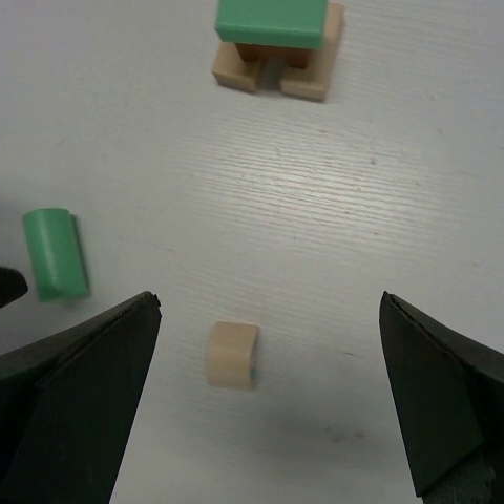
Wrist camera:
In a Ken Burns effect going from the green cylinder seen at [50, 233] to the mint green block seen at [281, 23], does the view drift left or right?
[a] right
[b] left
[a]
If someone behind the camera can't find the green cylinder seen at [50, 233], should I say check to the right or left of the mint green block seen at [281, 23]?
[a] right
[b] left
[b]
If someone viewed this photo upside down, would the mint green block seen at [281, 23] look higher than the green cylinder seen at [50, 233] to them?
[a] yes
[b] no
[b]
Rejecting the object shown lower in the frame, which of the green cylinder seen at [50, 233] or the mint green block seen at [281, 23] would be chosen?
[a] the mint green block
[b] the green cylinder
[a]
